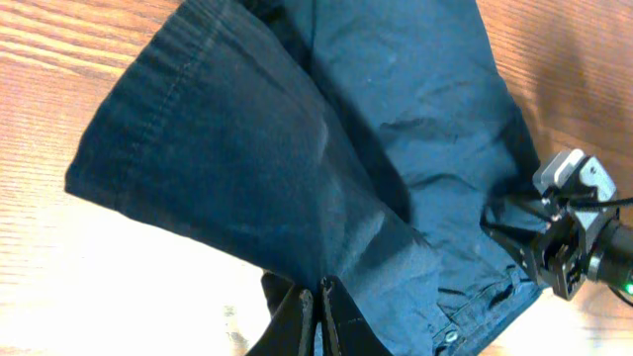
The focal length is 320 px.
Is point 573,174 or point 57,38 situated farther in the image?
point 573,174

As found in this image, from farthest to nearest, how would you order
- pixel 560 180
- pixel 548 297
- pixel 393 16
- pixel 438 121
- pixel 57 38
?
1. pixel 548 297
2. pixel 438 121
3. pixel 393 16
4. pixel 560 180
5. pixel 57 38

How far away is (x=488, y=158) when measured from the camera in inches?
14.03

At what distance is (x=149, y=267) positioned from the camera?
0.290 metres

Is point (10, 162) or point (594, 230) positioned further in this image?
point (594, 230)

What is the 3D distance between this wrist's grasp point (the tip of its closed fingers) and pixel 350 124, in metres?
0.236

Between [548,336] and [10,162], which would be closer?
[10,162]

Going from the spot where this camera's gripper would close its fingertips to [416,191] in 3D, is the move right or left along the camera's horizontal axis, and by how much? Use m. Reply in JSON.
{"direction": "right", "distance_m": 0.104}

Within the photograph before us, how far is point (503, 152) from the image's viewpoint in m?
0.360

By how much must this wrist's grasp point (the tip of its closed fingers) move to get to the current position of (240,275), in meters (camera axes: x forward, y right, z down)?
(0.220, -0.076, 0.062)

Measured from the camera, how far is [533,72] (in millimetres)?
376

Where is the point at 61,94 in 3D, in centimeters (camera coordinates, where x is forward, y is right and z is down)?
(24.9, -20.2, -6.6)

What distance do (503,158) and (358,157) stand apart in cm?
17.6

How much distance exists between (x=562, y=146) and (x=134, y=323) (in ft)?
1.731

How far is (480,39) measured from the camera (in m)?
0.340

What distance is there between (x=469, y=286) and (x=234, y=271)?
27.7 cm

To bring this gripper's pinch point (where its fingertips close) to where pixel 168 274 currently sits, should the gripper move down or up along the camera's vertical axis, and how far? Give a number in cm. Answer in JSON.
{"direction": "down", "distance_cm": 5.5}

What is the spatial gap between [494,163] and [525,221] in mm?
73

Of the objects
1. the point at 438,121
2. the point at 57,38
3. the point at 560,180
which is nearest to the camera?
the point at 57,38

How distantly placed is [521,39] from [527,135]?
111 millimetres

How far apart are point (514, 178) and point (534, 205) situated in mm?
52

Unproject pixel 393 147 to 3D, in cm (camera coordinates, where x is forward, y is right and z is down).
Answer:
(32.8, 7.5, -3.1)

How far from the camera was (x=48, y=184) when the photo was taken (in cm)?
25.7

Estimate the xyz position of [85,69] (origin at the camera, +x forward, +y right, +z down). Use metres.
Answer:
(0.250, -0.184, -0.086)

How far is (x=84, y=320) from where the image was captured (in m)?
0.281

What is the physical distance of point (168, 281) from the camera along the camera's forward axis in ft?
0.973

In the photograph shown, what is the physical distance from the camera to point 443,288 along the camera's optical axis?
375 millimetres
